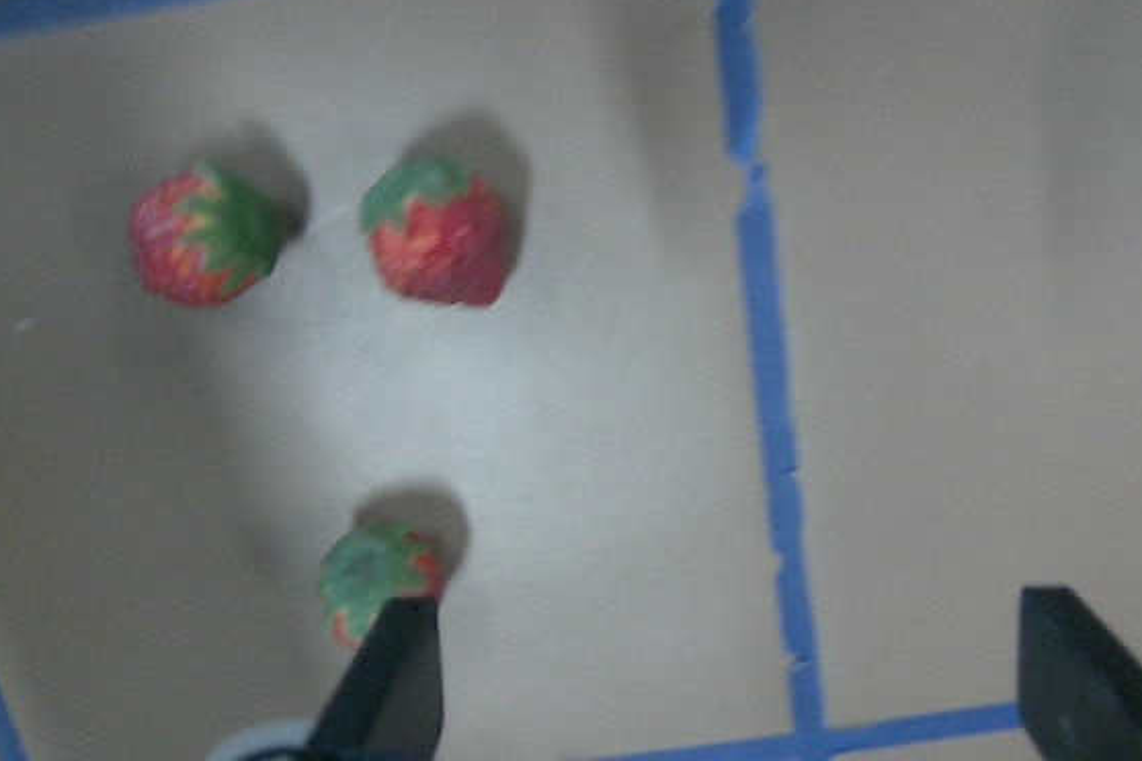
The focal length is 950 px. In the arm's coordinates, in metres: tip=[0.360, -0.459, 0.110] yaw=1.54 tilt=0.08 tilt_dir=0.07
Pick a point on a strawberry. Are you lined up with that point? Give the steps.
Strawberry: pixel (431, 218)
Where the gripper would land: (696, 424)
Offset right in the image ~ -0.059 m
Offset up in the image ~ 0.061 m
Image right, in the arm's axes = (cos(yaw), sin(yaw)) = (cos(1.54), sin(1.54)) = (0.031, 1.000)
Image up, in the arm's axes = (-sin(yaw), cos(yaw)) = (-1.000, 0.031)
Move = offset right * image right + offset up * image up = -0.059 * (0.031, 1.000) + 0.061 * (-1.000, 0.031) = (-0.063, -0.057) m
Goal = tip + move = (0.360, -0.459) + (-0.063, -0.057) = (0.297, -0.516) m
Length of the move = sqrt((-0.063)**2 + (-0.057)**2) = 0.085 m
Lined up (within 0.02 m)? 0.085 >= 0.02, so no
